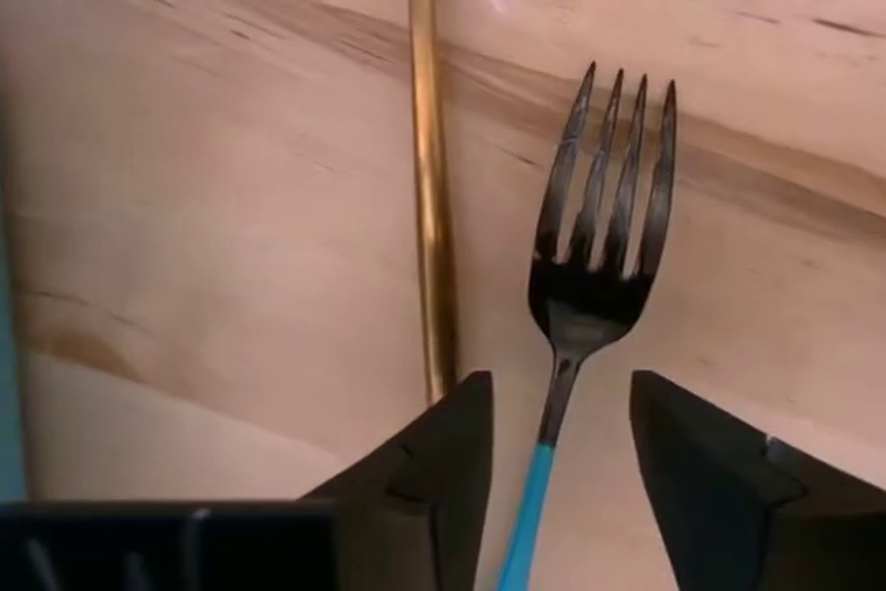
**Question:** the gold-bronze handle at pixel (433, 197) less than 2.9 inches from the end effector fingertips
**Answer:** yes

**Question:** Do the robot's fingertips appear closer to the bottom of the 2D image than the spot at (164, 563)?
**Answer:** no

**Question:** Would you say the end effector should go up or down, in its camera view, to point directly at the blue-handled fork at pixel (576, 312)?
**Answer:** up

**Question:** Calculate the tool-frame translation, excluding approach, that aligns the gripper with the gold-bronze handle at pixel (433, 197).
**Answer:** 1.1 inches left, then 1.4 inches up

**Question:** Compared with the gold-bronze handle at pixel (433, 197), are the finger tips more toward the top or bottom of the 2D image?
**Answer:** bottom

